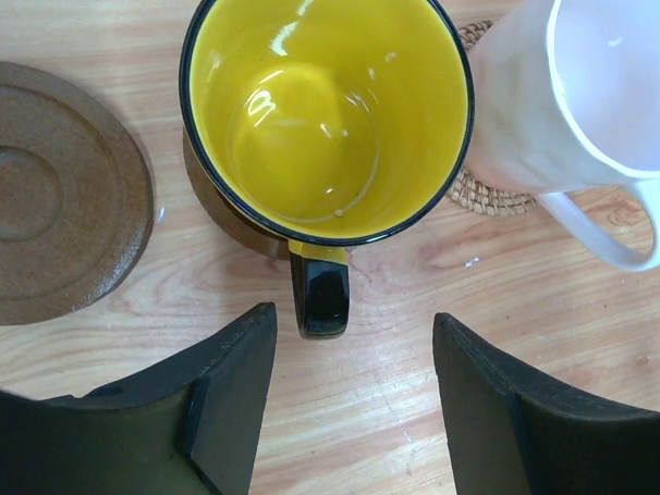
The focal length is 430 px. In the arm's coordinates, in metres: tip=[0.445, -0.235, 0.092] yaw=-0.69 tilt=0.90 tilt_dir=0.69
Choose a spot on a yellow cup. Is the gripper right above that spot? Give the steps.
Yellow cup: at (328, 108)
Going straight down, the gripper lands at: (353, 317)
Offset right in the picture ≈ -0.002 m
Offset up in the picture ≈ 0.095 m
Picture right, in the arm's axes = (cos(yaw), sin(yaw)) = (cos(-0.69), sin(-0.69)) = (0.771, -0.637)
Picture up, in the arm's axes = (-sin(yaw), cos(yaw)) = (0.637, 0.771)
Move = offset right × picture right + offset up × picture up = -0.002 × (0.771, -0.637) + 0.095 × (0.637, 0.771) = (0.059, 0.075) m
Goal = tip + move = (0.445, -0.235) + (0.059, 0.075) = (0.504, -0.160) m
Length of the move = √(0.059² + 0.075²) = 0.095 m
Lined up (within 0.02 m)? 0.095 ≥ 0.02, so no
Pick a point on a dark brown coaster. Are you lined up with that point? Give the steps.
Dark brown coaster: at (76, 184)
Going straight down, the gripper lands at: (353, 317)
Offset right in the picture ≈ -0.111 m
Offset up in the picture ≈ 0.051 m
Picture right, in the arm's axes = (cos(yaw), sin(yaw)) = (cos(-0.69), sin(-0.69)) = (0.771, -0.637)
Picture up, in the arm's axes = (-sin(yaw), cos(yaw)) = (0.637, 0.771)
Move = offset right × picture right + offset up × picture up = -0.111 × (0.771, -0.637) + 0.051 × (0.637, 0.771) = (-0.053, 0.110) m
Goal = tip + move = (0.445, -0.235) + (-0.053, 0.110) = (0.392, -0.125) m
Length of the move = √((-0.053)² + 0.110²) = 0.122 m
Lined up (within 0.02 m)? 0.122 ≥ 0.02, so no
